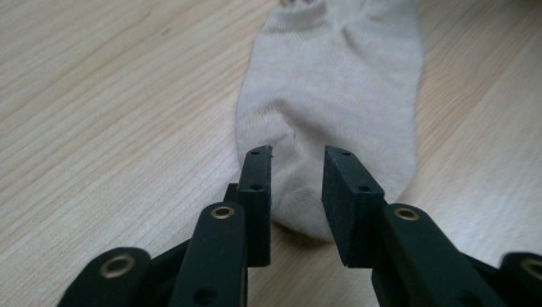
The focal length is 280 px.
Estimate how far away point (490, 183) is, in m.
0.118
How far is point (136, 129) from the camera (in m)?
0.136
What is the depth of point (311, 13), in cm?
15.9
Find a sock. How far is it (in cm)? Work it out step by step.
Location: (330, 88)
Edges: (237, 120), (413, 120)
Apparent span = 413 - 237 = 176 px
Actual span ≈ 8.4 cm
Depth = focal length * actual span / apparent span = 280 * 8.4 / 176 = 13.4 cm
